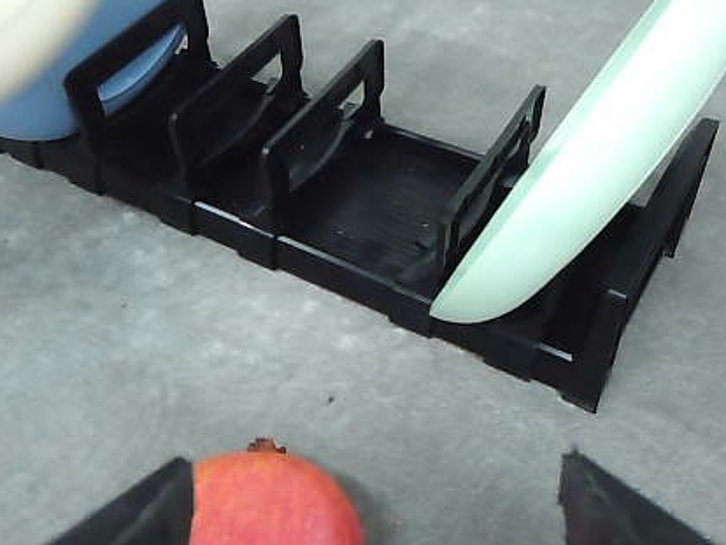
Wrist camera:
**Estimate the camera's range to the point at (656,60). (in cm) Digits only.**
23.3

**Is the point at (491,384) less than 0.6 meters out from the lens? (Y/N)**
Y

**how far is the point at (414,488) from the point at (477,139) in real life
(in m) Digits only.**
0.230

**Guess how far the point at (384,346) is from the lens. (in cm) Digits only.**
38.2

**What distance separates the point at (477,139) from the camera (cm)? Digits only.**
47.8

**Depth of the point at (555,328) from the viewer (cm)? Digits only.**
34.8

